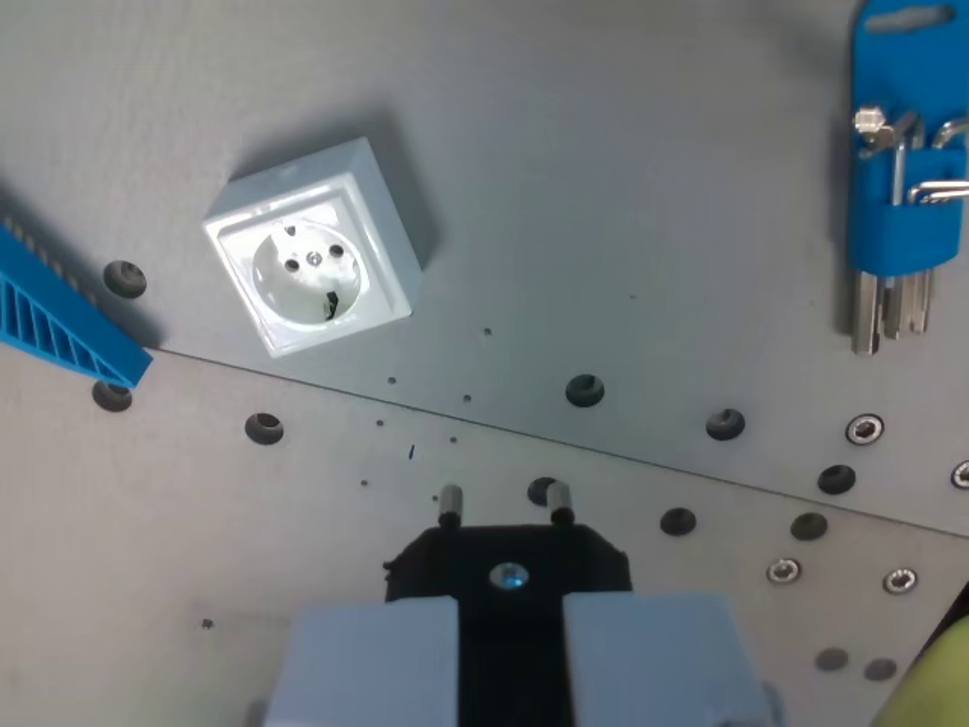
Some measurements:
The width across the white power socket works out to 7 cm.
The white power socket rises 5 cm from the work surface.
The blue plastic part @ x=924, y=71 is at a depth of 36 cm.
